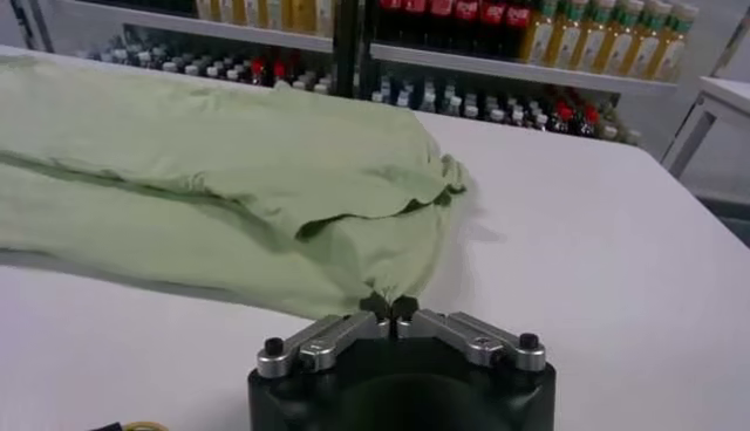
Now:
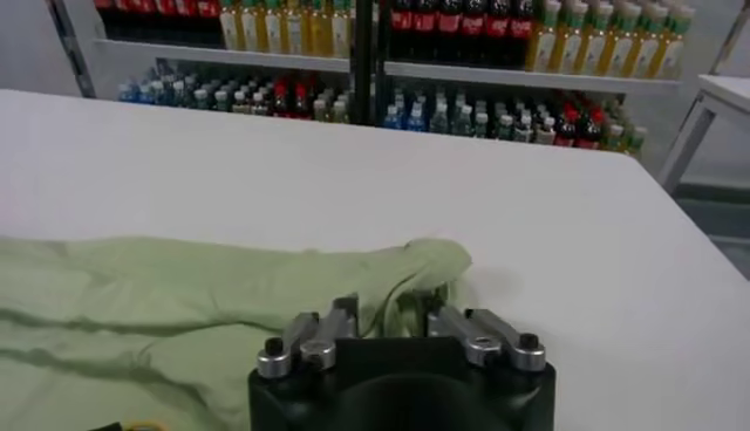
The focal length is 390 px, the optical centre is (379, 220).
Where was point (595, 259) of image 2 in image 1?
[611, 264]
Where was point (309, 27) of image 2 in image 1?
[291, 1]
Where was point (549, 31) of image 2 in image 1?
[546, 21]
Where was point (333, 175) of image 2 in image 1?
[292, 147]
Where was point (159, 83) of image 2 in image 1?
[123, 52]
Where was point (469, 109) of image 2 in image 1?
[458, 101]
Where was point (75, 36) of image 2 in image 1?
out of view
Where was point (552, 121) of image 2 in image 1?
[544, 118]
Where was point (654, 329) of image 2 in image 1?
[695, 361]
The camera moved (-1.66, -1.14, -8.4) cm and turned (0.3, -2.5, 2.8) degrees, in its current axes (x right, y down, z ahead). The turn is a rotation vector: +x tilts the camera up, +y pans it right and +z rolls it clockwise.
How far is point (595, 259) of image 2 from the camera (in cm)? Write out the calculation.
In image 1: (611, 264)
Lens distortion: small
Corrected for the turn = (611, 264) rotated by (-0.3, 2.5, -2.8) degrees = (637, 255)
Disparity in x = 637 - 595 = 42 px
Pixels from centre = 637 - 379 = 258 px
Depth = (focal length * move right - pixels from centre * move ahead) / disparity = (390 * (-1.66) - 258 * (-8.4)) / 42 = (-647.4 - (-2167.2)) / 42 = 1519.8 / 42 = 36.2 cm
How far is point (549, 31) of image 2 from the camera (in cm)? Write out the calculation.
In image 1: (546, 21)
Lens distortion: small
Corrected for the turn = (546, 21) rotated by (-0.3, 2.5, -2.8) degrees = (556, 11)
Disparity in y = 11 - 31 = -20 px
Pixels from centre = 11 - 220 = -209 px
Depth = (focal length * move down - pixels from centre * move ahead) / disparity = (390 * (-1.14) - (-209) * (-8.4)) / (-20) = (-444.6 - 1755.6) / (-20) = -2200.2 / (-20) = 110.0 cm
